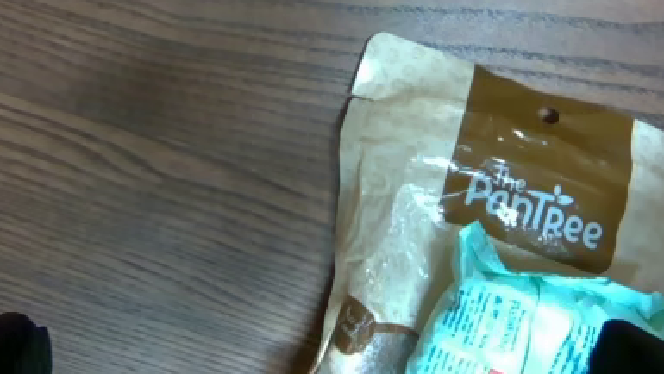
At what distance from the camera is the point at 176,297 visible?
0.817 ft

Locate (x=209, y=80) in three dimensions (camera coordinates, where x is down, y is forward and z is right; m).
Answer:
(-0.044, 0.224, -0.050)

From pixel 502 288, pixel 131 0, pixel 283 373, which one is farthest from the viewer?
pixel 283 373

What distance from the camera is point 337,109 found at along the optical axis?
229mm

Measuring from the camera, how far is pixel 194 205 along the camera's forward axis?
238 millimetres

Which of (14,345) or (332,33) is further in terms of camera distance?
(332,33)

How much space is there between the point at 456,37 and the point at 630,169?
0.085 m

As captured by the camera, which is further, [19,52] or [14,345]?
[19,52]

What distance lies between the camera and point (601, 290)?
0.196 m

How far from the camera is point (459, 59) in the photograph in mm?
224

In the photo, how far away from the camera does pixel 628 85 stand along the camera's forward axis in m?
0.229

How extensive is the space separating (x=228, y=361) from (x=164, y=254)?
58 mm

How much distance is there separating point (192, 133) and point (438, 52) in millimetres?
106

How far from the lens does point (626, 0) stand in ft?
0.723

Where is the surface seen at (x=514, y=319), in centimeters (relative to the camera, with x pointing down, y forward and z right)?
(4.4, 19.4, 6.1)

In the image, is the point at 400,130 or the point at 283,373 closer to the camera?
the point at 400,130

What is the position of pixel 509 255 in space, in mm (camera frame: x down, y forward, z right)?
(25, 212, 66)

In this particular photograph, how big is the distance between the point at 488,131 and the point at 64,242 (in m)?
0.184

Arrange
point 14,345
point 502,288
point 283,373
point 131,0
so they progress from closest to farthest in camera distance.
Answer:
point 14,345 → point 502,288 → point 131,0 → point 283,373

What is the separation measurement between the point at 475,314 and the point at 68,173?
0.172 meters

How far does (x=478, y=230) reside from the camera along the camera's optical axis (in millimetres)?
211

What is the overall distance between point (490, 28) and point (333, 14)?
63mm

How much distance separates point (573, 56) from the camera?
0.226m
